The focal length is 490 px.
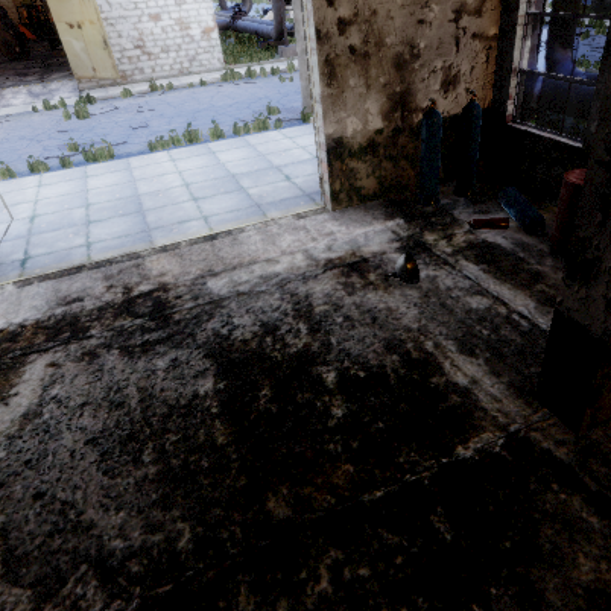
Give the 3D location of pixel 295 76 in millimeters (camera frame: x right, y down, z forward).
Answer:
(-313, -9296, 20731)

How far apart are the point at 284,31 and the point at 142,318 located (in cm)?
2228

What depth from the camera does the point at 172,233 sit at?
28.9 feet

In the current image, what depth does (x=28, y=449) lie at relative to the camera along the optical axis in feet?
15.4

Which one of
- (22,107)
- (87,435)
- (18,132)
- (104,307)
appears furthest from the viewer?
(22,107)

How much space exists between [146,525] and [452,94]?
7.87 m

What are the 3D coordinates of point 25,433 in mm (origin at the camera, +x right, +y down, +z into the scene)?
(-2700, 1262, 4885)

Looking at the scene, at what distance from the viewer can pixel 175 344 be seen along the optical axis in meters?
5.83

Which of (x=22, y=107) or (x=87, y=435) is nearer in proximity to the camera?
(x=87, y=435)

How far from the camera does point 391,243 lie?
289 inches

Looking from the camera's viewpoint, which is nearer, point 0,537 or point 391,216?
point 0,537

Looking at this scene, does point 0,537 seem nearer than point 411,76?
Yes

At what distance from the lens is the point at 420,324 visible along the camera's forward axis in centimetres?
558

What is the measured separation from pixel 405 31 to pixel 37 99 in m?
18.8

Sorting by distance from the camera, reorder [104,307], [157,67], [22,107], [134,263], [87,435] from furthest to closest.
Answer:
1. [157,67]
2. [22,107]
3. [134,263]
4. [104,307]
5. [87,435]

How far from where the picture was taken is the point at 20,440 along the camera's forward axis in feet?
15.8

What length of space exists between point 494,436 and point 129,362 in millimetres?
3982

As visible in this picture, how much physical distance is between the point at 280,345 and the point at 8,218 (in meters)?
7.58

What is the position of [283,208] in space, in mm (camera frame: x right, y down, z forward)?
(-372, -1754, 9187)

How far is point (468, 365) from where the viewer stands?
489 centimetres

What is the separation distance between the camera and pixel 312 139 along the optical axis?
12883mm

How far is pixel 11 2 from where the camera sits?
63.9 metres

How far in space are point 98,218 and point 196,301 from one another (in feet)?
14.3
